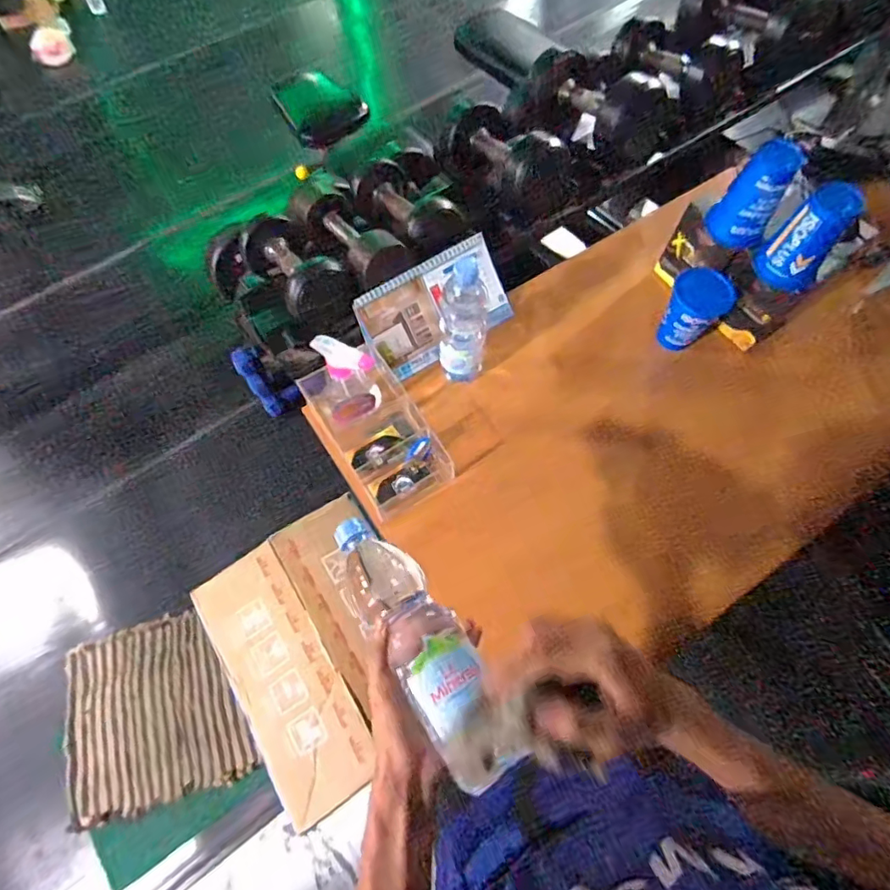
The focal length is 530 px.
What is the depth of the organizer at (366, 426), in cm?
80.2
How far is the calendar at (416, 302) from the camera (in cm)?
87.0
